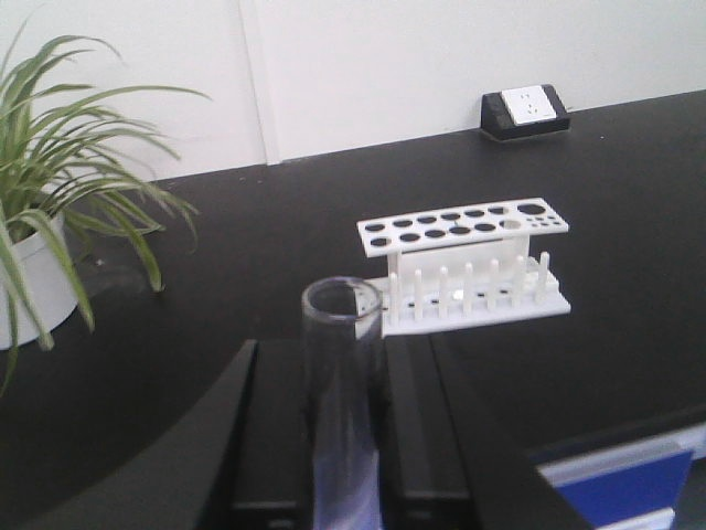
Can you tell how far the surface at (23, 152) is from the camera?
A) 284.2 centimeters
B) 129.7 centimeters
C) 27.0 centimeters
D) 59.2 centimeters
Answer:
D) 59.2 centimeters
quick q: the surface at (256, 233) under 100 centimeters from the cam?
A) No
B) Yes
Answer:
B) Yes
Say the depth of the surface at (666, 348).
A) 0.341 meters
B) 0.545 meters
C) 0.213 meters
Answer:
B) 0.545 meters
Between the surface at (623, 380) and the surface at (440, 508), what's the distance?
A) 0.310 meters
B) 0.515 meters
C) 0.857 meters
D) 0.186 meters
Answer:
B) 0.515 meters
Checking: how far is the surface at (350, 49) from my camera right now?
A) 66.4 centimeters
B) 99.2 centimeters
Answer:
B) 99.2 centimeters
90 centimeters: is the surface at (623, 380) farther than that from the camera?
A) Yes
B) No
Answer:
B) No
